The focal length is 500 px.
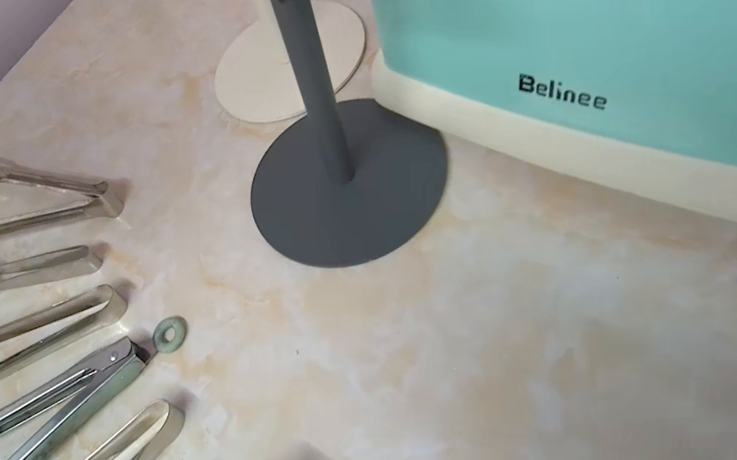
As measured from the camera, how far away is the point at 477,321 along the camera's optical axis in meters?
0.295

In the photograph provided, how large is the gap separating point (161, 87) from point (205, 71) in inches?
1.88

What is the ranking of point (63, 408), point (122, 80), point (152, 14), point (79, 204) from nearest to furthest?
point (63, 408) < point (79, 204) < point (122, 80) < point (152, 14)

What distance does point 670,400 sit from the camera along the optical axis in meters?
0.262

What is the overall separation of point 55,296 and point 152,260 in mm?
92

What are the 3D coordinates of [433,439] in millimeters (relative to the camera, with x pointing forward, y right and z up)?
(264, 31, -101)

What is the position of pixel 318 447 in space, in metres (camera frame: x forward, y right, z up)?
(0.269, -0.029, -0.112)

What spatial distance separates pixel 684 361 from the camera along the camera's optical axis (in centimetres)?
27.1

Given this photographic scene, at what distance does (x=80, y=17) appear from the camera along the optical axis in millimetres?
587

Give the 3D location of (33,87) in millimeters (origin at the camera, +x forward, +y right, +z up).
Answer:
(527, -398, 162)

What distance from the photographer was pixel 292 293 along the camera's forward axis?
32.3 cm

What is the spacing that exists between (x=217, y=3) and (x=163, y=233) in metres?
0.277

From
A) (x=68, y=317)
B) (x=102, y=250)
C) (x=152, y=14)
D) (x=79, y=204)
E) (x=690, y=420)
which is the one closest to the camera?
(x=690, y=420)

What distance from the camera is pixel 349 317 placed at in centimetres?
30.8

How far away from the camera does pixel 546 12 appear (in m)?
0.264

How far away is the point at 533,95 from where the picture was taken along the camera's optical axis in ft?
0.985

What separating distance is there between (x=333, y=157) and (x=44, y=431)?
0.831 feet

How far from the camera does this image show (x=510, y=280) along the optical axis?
30.5 cm

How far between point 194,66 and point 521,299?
0.362m

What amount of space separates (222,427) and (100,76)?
0.408 meters

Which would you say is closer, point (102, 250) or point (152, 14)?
point (102, 250)

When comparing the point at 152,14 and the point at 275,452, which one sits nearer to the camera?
the point at 275,452

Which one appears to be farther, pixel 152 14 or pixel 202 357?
pixel 152 14
